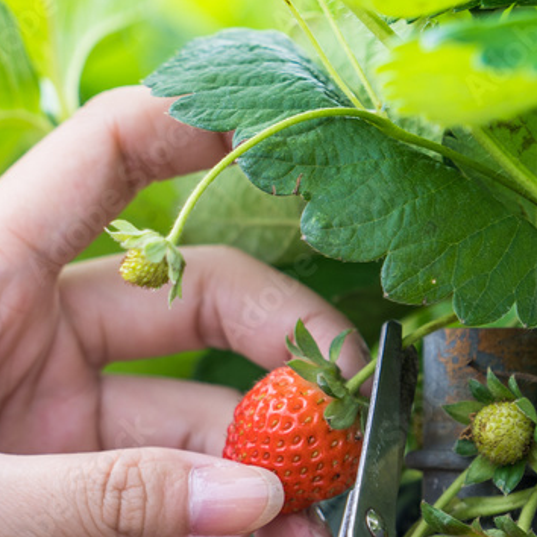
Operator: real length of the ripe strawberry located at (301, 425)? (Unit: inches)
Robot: around 1.5 in
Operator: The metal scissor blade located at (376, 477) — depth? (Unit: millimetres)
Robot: 238 mm or so.
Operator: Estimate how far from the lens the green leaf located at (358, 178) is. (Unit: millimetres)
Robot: 224 mm from the camera.
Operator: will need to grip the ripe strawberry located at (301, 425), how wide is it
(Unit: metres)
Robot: 0.026 m or so.
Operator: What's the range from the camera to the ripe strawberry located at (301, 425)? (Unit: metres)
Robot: 0.250 m from the camera.
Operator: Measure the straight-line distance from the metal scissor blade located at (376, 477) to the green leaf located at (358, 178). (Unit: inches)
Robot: roughly 2.3 in
